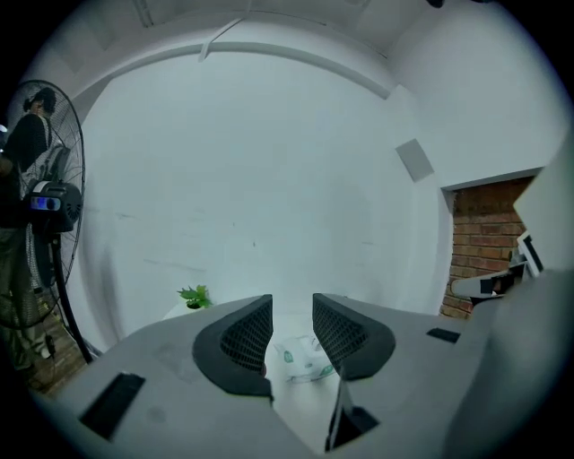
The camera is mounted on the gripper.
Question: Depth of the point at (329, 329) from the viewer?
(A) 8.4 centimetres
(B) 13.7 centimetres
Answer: (A)

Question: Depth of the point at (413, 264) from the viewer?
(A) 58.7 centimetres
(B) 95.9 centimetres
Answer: (A)

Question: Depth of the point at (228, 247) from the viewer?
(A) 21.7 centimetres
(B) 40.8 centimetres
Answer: (B)

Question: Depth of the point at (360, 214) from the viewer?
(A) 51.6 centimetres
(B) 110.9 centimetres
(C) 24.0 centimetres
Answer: (A)

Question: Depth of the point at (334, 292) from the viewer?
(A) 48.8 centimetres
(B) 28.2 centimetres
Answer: (A)

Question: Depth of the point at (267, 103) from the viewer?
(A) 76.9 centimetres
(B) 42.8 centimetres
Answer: (B)

